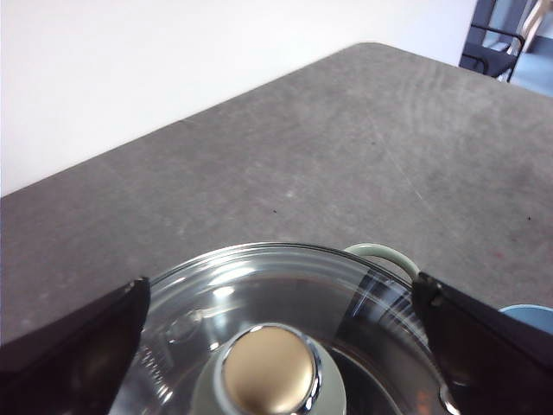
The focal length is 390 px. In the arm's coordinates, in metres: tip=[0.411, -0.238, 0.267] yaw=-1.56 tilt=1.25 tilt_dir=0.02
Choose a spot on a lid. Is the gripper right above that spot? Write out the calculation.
Lid: pixel (314, 297)
Spot straight below the gripper: (287, 374)
Gap right in the image: about 0.019 m
Gap up in the image: about 0.098 m
Image right, in the arm's axes = (cos(yaw), sin(yaw)) = (cos(-1.56), sin(-1.56)) = (0.011, -1.000)
Image up, in the arm's axes = (-sin(yaw), cos(yaw)) = (1.000, 0.011)
Move = gap right * image right + gap up * image up = 0.019 * (0.011, -1.000) + 0.098 * (1.000, 0.011) = (0.098, -0.018) m
Target = tip + move = (0.411, -0.238) + (0.098, -0.018) = (0.509, -0.256) m
Distance to move = sqrt(0.098^2 + (-0.018)^2) = 0.100 m
Lined up (within 0.02 m)? 0.100 >= 0.02, so no
